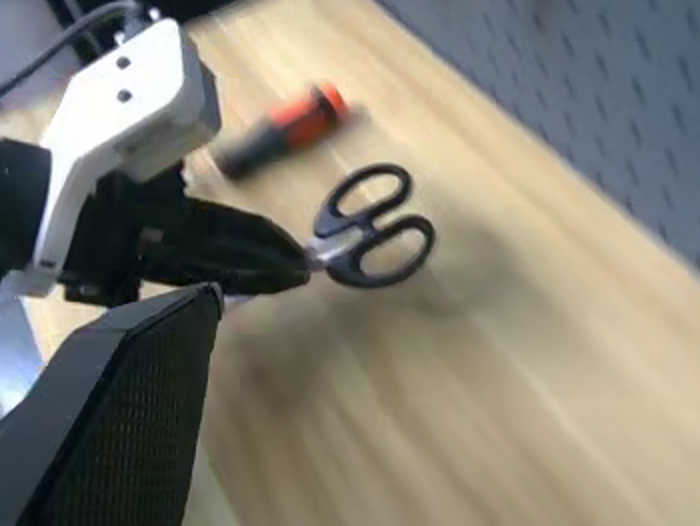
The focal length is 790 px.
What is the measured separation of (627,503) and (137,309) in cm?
27.2

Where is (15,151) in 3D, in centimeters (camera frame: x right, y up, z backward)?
(-12.2, 4.1, -30.0)

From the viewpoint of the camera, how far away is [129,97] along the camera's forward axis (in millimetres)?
287

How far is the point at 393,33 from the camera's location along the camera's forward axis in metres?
0.538

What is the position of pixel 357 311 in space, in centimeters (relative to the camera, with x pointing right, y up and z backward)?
(0.5, -2.4, -39.6)

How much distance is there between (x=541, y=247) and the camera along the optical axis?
392 mm

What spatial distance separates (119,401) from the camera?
0.255ft

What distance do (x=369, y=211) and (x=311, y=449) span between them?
0.116 meters

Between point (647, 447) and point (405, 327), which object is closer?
point (647, 447)

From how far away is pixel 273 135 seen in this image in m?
0.476

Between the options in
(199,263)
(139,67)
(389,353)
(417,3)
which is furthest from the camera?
(417,3)

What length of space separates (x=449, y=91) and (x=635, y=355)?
21.2 centimetres

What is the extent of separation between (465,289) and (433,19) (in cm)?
19.5

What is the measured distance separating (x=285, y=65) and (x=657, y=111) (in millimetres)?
289

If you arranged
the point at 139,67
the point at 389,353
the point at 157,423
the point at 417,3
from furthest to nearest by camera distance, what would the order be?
the point at 417,3 → the point at 389,353 → the point at 139,67 → the point at 157,423

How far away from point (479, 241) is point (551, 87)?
0.287ft

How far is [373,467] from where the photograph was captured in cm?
34.6

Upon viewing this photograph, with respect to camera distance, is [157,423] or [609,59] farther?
[609,59]

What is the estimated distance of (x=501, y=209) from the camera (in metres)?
0.412

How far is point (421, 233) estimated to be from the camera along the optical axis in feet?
1.302

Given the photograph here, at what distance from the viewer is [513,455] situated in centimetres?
33.4

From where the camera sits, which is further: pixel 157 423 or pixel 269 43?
pixel 269 43

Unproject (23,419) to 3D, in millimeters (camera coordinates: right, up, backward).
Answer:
(-29, -14, -74)
